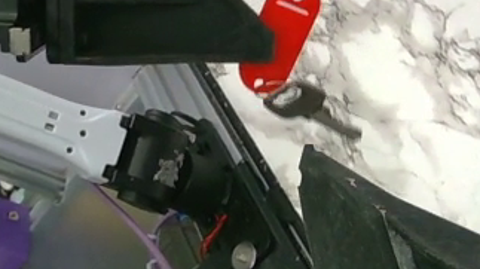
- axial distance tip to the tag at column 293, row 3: 9.1 cm
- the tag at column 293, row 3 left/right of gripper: right
